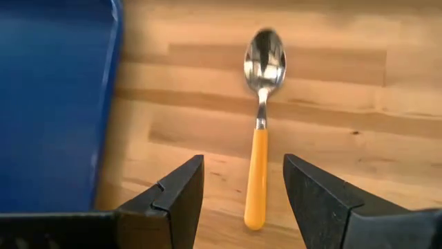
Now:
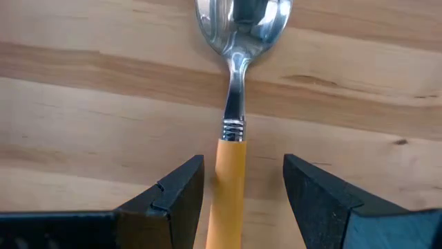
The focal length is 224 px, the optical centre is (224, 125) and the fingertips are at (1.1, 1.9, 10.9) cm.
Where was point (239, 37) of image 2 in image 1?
[263, 82]
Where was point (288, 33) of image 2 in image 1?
[288, 80]
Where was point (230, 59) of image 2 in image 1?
[259, 92]
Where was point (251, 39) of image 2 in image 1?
[268, 83]
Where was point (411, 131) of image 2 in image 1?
[360, 127]
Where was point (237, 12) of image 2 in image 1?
[261, 71]
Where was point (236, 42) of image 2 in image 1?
[262, 84]
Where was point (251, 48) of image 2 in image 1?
[269, 87]
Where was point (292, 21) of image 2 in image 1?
[289, 74]
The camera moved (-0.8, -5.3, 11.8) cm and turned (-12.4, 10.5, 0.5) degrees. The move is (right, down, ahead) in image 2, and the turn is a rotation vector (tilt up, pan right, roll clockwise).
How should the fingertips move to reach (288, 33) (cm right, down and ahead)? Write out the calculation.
In image 1: (288, 80)
Lens distortion: small
Without the rotation = (288, 80) rotated by (12.4, -10.5, -0.5) degrees = (247, 29)
Parallax in x = 247 - 288 = -41 px
Pixels from centre = 247 - 224 = 23 px
Depth = (focal length × move right - pixels from centre × move ahead) / parallax = (224 × (-0.8) - 23 × 11.8) / (-41) = (-179.2 - 271.4) / (-41) = -450.6 / (-41) = 11.0 cm
Right of the camera = (x - centre x) × depth / focal length = (288 - 224) × 11.0 / 224 = 3.1 cm
Down from the camera = (y - centre y) × depth / focal length = (33 - 125) × 11.0 / 224 = -4.5 cm
Offset = (right, down, depth) - fingertips = (3.1, -4.5, 11.0) - (1.1, 1.9, 10.9) = (2.0, -6.4, 0.1) cm
Would the fingertips close on that exact spot? no
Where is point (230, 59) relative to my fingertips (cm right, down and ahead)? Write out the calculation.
In image 1: (259, 92)
Lens distortion: small
Without the rotation = (259, 92) rotated by (12.4, -10.5, -0.5) degrees = (218, 40)
Parallax in y = 40 - 59 = -19 px
Pixels from centre = 40 - 125 = -85 px
Depth = (focal length × move down - pixels from centre × move ahead) / parallax = (224 × (-5.3) - (-85) × 11.8) / (-19) = (-1187.2 - (-1003)) / (-19) = -184.2 / (-19) = 9.7 cm
Right of the camera = (x - centre x) × depth / focal length = (230 - 224) × 9.7 / 224 = 0.3 cm
Down from the camera = (y - centre y) × depth / focal length = (59 - 125) × 9.7 / 224 = -2.9 cm
Offset = (right, down, depth) - fingertips = (0.3, -2.9, 9.7) - (1.1, 1.9, 10.9) = (-0.8, -4.8, -1.2) cm
Would the fingertips close on that exact spot? no
